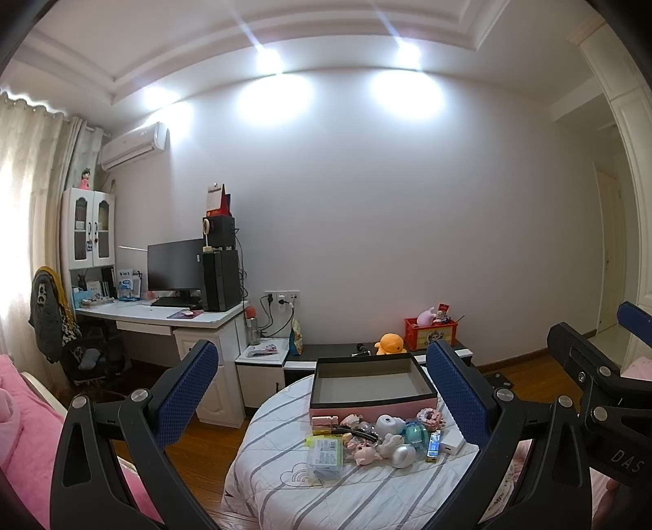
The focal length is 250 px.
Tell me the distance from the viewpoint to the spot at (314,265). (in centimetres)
167.7 centimetres.

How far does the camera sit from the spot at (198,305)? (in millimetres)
1465 millimetres.

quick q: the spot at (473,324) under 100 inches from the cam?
Yes.

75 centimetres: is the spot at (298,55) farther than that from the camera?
Yes.

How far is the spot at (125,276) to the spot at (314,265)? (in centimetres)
172.7 centimetres.

